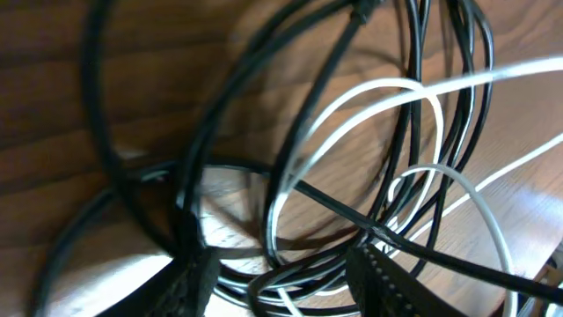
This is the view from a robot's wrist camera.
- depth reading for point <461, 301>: 0.305 meters
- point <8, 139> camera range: 0.068 meters
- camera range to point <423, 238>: 0.206 meters
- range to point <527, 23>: 0.213 meters
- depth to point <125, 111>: 0.080 meters
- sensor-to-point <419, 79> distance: 0.147 meters
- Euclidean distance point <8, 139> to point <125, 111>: 0.026 meters
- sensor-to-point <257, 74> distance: 0.100 meters
